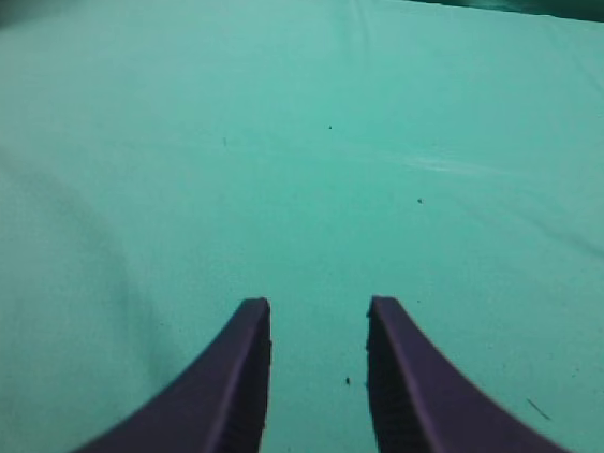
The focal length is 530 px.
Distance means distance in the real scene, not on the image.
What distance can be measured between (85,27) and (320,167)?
11.38 inches

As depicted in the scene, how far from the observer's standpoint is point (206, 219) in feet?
1.080

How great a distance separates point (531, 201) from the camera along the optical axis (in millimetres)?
362

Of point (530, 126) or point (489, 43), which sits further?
point (489, 43)

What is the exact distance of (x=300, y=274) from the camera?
11.83 inches

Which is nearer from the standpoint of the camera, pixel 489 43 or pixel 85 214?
pixel 85 214

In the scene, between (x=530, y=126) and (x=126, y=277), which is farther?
(x=530, y=126)

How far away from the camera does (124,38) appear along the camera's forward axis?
1.606ft

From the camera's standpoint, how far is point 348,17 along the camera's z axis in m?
0.561

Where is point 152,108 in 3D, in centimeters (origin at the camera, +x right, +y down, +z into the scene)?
(-11.6, -9.2, 41.3)

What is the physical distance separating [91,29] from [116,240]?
0.922 feet

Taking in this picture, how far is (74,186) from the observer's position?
0.346m

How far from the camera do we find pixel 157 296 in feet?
0.938

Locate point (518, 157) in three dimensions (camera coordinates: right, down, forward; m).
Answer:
(0.166, -0.053, 0.402)

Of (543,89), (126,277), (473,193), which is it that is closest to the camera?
(126,277)

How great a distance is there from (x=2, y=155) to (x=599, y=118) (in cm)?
47.0

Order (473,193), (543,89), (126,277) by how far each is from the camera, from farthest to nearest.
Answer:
(543,89) > (473,193) > (126,277)

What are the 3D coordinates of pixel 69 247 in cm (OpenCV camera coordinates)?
(-13.3, 1.2, 30.7)

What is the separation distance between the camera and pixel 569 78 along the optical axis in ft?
1.646

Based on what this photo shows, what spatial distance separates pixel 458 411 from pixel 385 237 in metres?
0.253

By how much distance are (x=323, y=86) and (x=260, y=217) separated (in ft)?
0.578

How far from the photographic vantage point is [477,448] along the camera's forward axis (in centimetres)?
6.7

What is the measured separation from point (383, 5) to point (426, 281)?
15.89 inches
